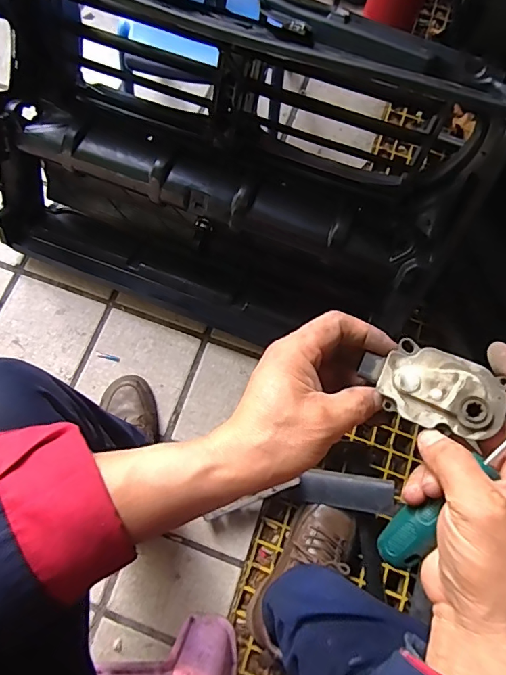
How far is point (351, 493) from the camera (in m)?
0.771
